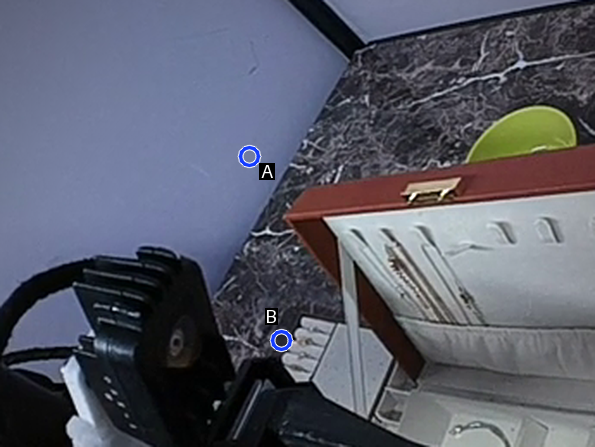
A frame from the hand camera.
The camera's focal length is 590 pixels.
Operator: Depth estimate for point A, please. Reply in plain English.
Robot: The z-distance from the camera to point A is 90.0 centimetres.
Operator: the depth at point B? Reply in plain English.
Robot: Point B sits 66.5 centimetres from the camera.
